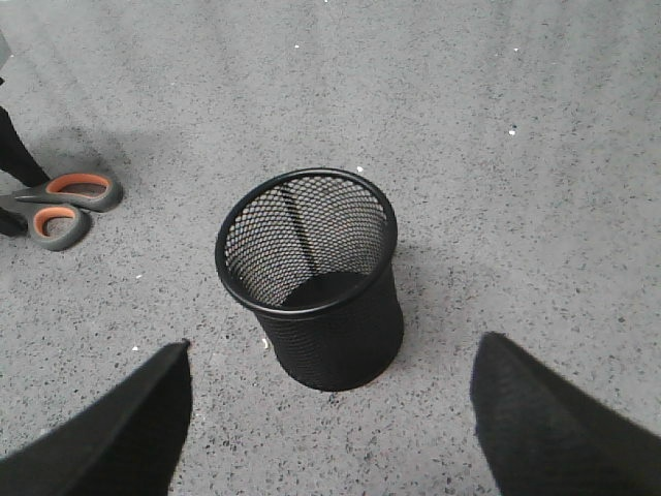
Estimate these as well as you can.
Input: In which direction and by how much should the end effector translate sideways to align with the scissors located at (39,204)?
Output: left by 24.2cm
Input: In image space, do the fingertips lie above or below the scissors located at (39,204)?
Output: below
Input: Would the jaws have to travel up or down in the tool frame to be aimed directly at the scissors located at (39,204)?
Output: down
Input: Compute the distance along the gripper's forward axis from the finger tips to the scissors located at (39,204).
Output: 31.4cm
